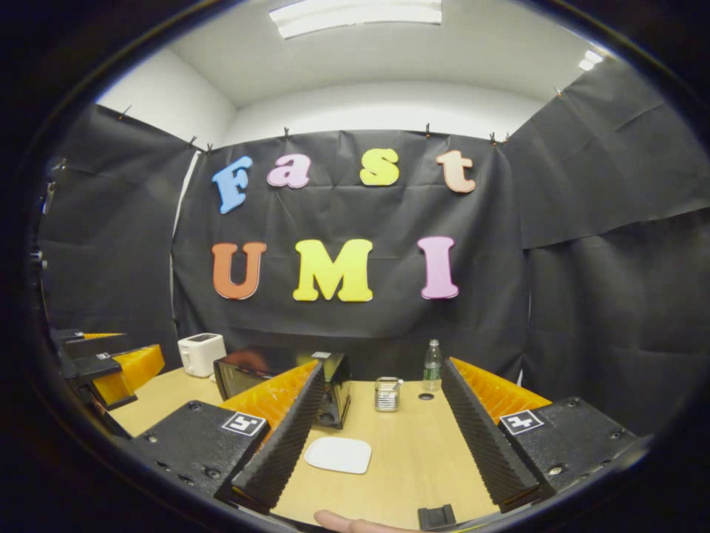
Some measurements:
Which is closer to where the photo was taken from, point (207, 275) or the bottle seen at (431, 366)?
the bottle seen at (431, 366)

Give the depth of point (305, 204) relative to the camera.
1.137 m

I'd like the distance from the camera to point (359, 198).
1.132 m

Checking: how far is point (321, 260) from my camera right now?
1.080 m

